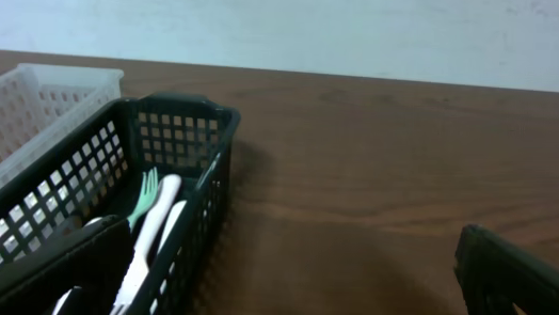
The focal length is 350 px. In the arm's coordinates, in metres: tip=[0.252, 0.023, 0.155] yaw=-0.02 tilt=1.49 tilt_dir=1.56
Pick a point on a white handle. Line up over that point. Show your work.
White handle: at (170, 185)
Where the gripper would land: below the picture
Offset right in the picture ≈ -0.122 m
Offset up in the picture ≈ 0.197 m
Picture right, in the arm's axes = (cos(yaw), sin(yaw)) = (cos(-0.02), sin(-0.02)) = (1.000, -0.020)
Picture up, in the arm's axes = (-sin(yaw), cos(yaw)) = (0.020, 1.000)
Move = offset right × picture right + offset up × picture up = -0.122 × (1.000, -0.020) + 0.197 × (0.020, 1.000) = (-0.118, 0.199) m
New position = tip + move = (0.252, 0.023) + (-0.118, 0.199) = (0.134, 0.222) m
Length of the move = √((-0.118)² + 0.199²) = 0.231 m
Lined up already (within 0.02 m)? 0.231 ≥ 0.02, so no
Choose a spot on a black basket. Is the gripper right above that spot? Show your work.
Black basket: at (168, 131)
Where the gripper would land: below the picture
Offset right in the picture ≈ -0.130 m
Offset up in the picture ≈ 0.236 m
Picture right, in the arm's axes = (cos(yaw), sin(yaw)) = (cos(-0.02), sin(-0.02)) = (1.000, -0.020)
Picture up, in the arm's axes = (-sin(yaw), cos(yaw)) = (0.020, 1.000)
Move = offset right × picture right + offset up × picture up = -0.130 × (1.000, -0.020) + 0.236 × (0.020, 1.000) = (-0.125, 0.239) m
New position = tip + move = (0.252, 0.023) + (-0.125, 0.239) = (0.127, 0.262) m
Length of the move = √((-0.125)² + 0.239²) = 0.270 m
Lined up (within 0.02 m)? 0.270 ≥ 0.02, so no
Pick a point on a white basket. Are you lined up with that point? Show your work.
White basket: at (18, 113)
Where the gripper would land: below the picture
Offset right in the picture ≈ -0.290 m
Offset up in the picture ≈ 0.249 m
Picture right, in the arm's axes = (cos(yaw), sin(yaw)) = (cos(-0.02), sin(-0.02)) = (1.000, -0.020)
Picture up, in the arm's axes = (-sin(yaw), cos(yaw)) = (0.020, 1.000)
Move = offset right × picture right + offset up × picture up = -0.290 × (1.000, -0.020) + 0.249 × (0.020, 1.000) = (-0.285, 0.255) m
New position = tip + move = (0.252, 0.023) + (-0.285, 0.255) = (-0.033, 0.278) m
Length of the move = √((-0.285)² + 0.255²) = 0.382 m
Lined up (within 0.02 m)? 0.382 ≥ 0.02, so no
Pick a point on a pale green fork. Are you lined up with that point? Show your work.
Pale green fork: at (148, 188)
Where the gripper would land: below the picture
Offset right in the picture ≈ -0.144 m
Offset up in the picture ≈ 0.196 m
Picture right, in the arm's axes = (cos(yaw), sin(yaw)) = (cos(-0.02), sin(-0.02)) = (1.000, -0.020)
Picture up, in the arm's axes = (-sin(yaw), cos(yaw)) = (0.020, 1.000)
Move = offset right × picture right + offset up × picture up = -0.144 × (1.000, -0.020) + 0.196 × (0.020, 1.000) = (-0.140, 0.199) m
New position = tip + move = (0.252, 0.023) + (-0.140, 0.199) = (0.112, 0.222) m
Length of the move = √((-0.140)² + 0.199²) = 0.243 m
Lined up (within 0.02 m)? 0.243 ≥ 0.02, so no
